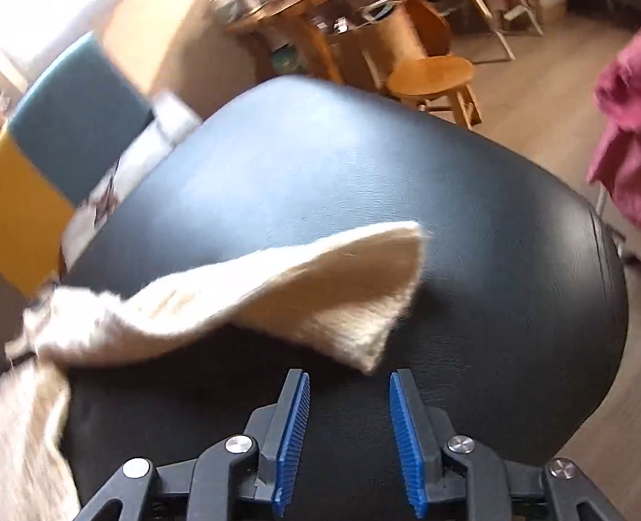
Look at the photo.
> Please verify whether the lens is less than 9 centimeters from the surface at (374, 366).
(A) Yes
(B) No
(B) No
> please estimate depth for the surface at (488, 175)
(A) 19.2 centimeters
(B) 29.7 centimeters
(A) 19.2 centimeters
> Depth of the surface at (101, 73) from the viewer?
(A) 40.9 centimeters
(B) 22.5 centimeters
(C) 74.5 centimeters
(C) 74.5 centimeters
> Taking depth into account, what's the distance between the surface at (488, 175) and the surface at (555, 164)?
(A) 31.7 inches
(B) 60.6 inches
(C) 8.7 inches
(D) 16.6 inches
(A) 31.7 inches
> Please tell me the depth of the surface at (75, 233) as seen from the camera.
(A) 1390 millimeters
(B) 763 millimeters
(B) 763 millimeters
